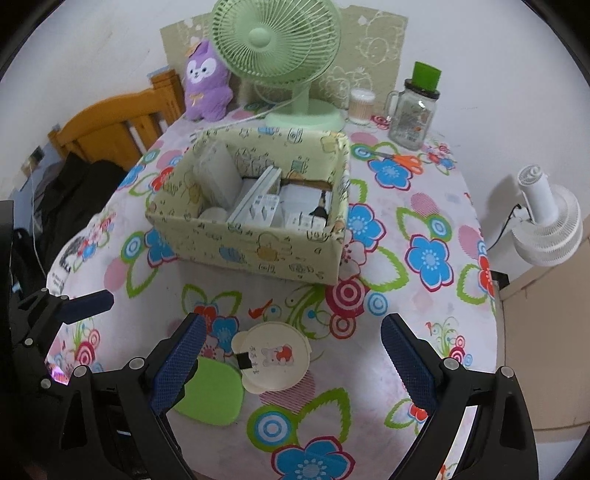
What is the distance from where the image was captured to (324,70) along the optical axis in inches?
10.36

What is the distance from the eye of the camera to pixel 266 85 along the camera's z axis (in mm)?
319

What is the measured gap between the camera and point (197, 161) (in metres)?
0.256

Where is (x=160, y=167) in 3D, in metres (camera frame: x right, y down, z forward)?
(-0.272, -0.174, 0.385)

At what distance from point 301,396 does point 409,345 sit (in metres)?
0.166

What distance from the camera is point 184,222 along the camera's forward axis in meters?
0.190

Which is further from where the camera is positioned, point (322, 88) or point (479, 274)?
point (322, 88)

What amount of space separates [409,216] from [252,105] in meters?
0.480

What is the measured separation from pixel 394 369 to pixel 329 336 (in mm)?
84

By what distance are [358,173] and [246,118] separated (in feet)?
1.012

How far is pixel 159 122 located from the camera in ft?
1.900

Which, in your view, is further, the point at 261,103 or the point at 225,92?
the point at 261,103

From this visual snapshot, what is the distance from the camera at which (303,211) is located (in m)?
0.302

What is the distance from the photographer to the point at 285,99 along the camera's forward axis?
49.4cm

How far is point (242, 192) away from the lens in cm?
32.2

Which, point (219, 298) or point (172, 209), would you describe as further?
point (219, 298)

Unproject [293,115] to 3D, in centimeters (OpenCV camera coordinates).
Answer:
(0.0, -29.0, 41.6)

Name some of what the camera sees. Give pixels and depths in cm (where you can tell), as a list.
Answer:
- purple plush (207, 83): 38.4 cm
- jar (413, 111): 32.2 cm
- patterned box (258, 255): 21.2 cm
- cream round case (272, 355): 21.3 cm
- green fan (277, 41)
